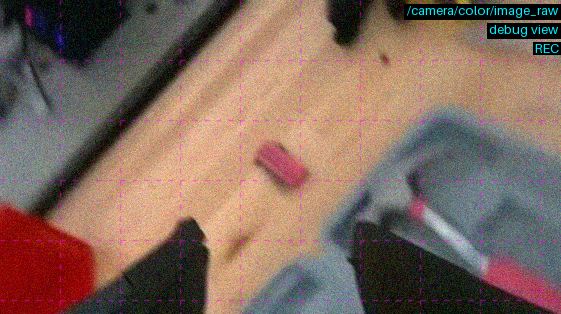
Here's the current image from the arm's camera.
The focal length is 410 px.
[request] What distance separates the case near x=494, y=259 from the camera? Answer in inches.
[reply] Roughly 8.5 in
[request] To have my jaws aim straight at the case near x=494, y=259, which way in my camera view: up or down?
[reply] Down
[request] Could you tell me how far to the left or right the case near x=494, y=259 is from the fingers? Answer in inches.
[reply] 4.8 in right
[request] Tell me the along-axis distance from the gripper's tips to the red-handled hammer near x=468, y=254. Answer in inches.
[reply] Roughly 3.9 in
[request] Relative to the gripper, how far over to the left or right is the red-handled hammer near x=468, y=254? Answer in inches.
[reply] 4.4 in right
